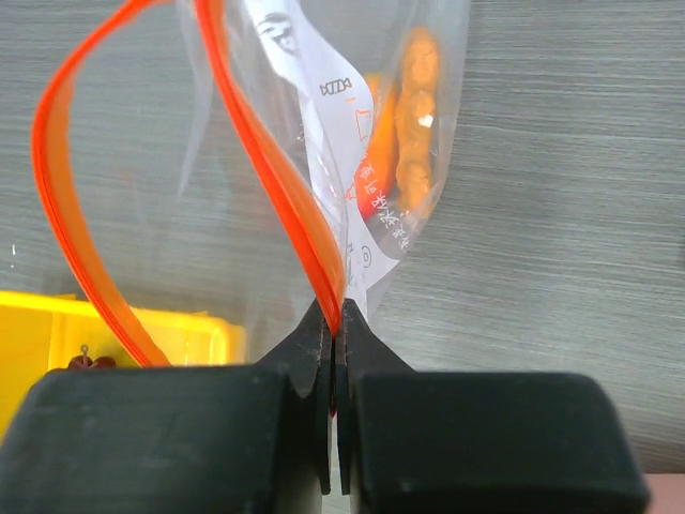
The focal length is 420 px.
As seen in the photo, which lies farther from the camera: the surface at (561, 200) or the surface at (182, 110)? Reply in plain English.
The surface at (182, 110).
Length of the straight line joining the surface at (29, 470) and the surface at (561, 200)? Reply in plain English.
It's about 13.8 inches.
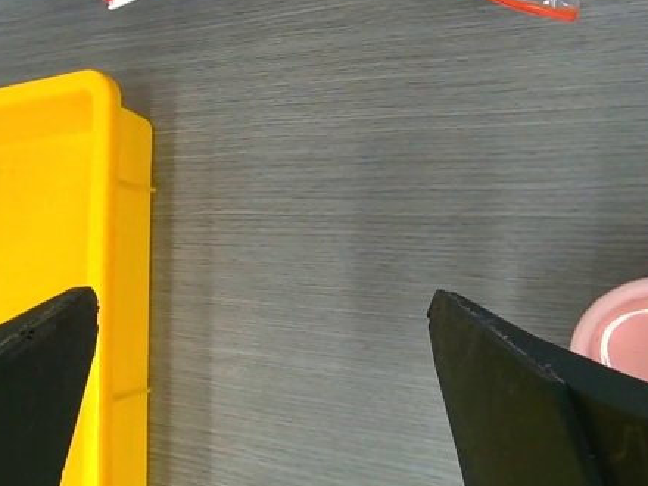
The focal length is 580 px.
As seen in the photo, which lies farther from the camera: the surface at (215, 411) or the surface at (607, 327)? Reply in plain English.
The surface at (215, 411).
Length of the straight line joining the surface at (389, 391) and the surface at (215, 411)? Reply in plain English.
It's about 4.2 inches.
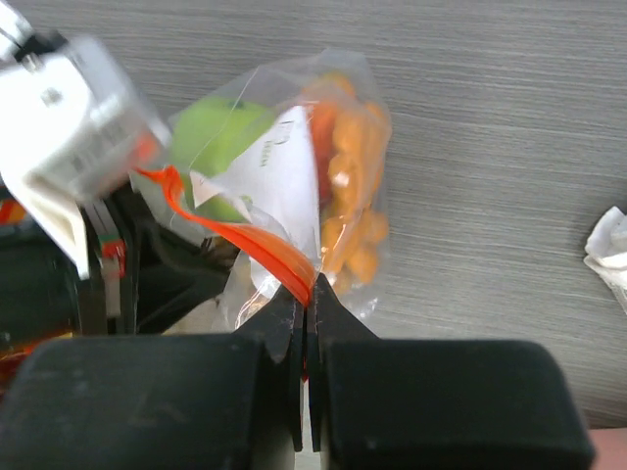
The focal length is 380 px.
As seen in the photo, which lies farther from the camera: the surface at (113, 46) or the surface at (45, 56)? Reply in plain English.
The surface at (113, 46).
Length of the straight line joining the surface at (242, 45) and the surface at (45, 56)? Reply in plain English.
It's about 9.1 inches.
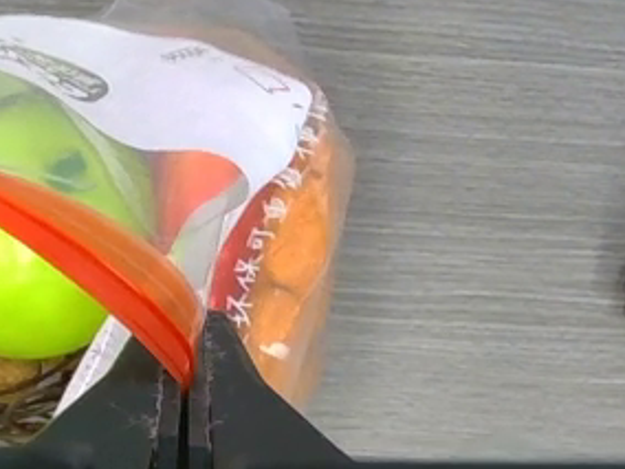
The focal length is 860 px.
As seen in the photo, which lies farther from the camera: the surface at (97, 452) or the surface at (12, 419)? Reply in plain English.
The surface at (12, 419).
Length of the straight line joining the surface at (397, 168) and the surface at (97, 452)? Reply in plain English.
It's about 11.2 inches.
